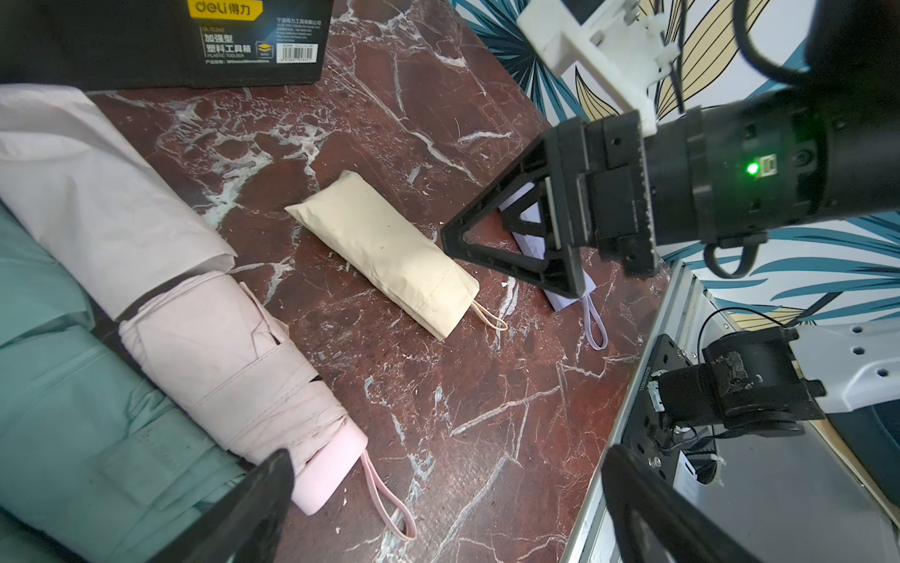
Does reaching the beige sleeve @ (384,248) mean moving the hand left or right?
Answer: left
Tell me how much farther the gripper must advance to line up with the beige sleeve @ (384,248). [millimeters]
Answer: roughly 192 mm
